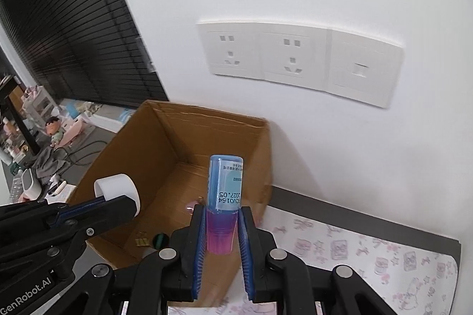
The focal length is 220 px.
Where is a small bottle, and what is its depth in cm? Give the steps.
Position in the image: (225, 169)
Edge pixels: (207, 203), (240, 206)
Apparent size = √((240 − 207)² + (206 − 203)²) = 33 px
Physical size ≈ 1.9 cm
Depth = focal length × physical size / apparent size = 220 × 1.9 / 33 = 12.7 cm
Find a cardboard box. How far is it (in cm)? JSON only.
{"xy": [166, 145], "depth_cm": 54.0}
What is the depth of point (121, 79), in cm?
54.7
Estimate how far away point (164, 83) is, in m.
0.40
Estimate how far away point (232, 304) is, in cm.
36.2
